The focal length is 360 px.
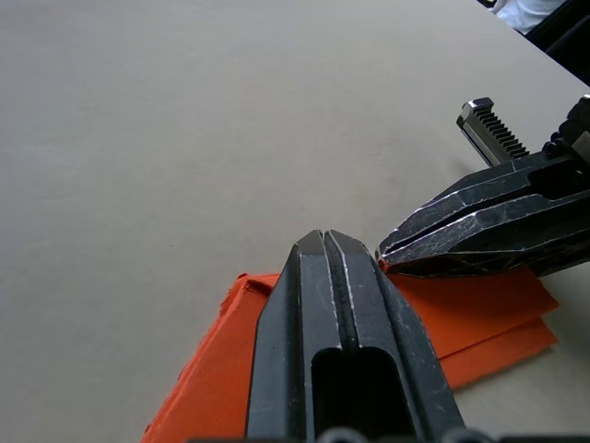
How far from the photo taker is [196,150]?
0.398 feet

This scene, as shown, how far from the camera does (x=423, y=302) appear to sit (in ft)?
0.35

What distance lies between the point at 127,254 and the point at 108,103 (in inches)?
2.31

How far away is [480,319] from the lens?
0.11 meters

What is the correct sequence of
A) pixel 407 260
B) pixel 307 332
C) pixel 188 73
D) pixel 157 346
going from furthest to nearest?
pixel 188 73, pixel 407 260, pixel 157 346, pixel 307 332

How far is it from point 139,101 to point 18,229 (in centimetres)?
5.9

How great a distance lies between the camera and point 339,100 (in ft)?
0.56

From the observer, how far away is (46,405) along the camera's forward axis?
71mm

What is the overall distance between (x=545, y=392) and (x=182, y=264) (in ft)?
0.37

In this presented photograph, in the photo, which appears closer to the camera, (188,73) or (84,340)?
(84,340)

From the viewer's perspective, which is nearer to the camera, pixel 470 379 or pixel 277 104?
pixel 470 379

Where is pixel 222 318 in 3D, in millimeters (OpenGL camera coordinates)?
(-17, -24, -87)

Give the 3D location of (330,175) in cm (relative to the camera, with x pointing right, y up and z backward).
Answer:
(1.3, 1.6, -13.6)

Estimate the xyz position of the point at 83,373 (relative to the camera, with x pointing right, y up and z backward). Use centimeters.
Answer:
(-4.5, -3.3, -7.6)

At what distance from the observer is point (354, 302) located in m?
0.07

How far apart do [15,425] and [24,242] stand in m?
0.04

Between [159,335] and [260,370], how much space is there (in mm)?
37

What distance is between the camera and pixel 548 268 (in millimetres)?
121

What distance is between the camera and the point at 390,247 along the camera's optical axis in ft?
0.38

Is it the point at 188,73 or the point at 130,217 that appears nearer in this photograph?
the point at 130,217

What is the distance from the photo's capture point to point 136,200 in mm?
103

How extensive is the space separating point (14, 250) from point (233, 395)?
0.06 metres

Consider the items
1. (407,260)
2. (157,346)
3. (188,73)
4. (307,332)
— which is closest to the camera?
(307,332)
